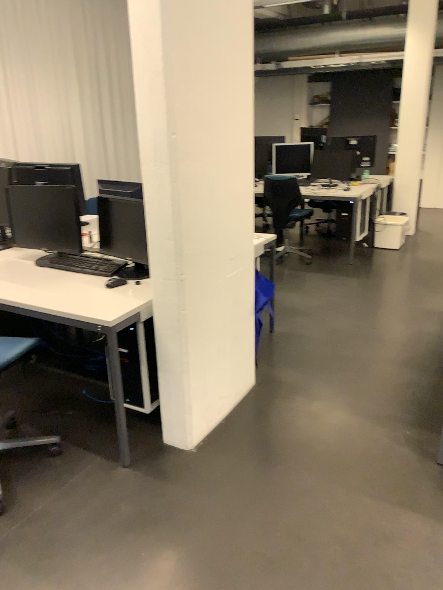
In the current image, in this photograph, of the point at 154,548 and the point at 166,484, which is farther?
the point at 166,484

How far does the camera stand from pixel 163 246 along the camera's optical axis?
2053mm

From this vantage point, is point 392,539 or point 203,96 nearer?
point 392,539

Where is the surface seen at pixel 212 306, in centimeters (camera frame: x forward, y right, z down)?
(232, -4, 9)

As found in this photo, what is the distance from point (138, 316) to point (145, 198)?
521mm

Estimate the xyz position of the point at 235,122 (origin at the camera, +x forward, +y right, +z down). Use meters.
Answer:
(2.24, 0.07, -0.76)

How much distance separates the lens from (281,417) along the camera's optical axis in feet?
8.48

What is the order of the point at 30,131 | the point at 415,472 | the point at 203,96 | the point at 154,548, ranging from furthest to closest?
the point at 30,131 → the point at 415,472 → the point at 203,96 → the point at 154,548

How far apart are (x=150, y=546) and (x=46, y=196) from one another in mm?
1882

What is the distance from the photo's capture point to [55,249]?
2.86 metres

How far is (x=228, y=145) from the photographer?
2.23 m

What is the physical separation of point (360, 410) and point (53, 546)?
161cm

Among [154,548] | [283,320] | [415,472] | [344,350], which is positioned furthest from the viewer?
[283,320]

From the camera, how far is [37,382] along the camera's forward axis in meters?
2.98

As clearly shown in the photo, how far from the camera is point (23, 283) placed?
2527mm

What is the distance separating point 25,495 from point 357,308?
111 inches

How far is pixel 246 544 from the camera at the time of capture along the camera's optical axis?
1.80 meters

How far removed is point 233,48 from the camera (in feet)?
6.96

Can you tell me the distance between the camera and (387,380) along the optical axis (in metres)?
2.90

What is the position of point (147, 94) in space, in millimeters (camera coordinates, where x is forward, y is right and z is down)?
(1841, -274, -731)

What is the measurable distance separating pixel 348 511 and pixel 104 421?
51.2 inches

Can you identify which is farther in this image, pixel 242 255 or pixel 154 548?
pixel 242 255

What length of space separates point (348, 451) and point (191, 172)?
57.7 inches
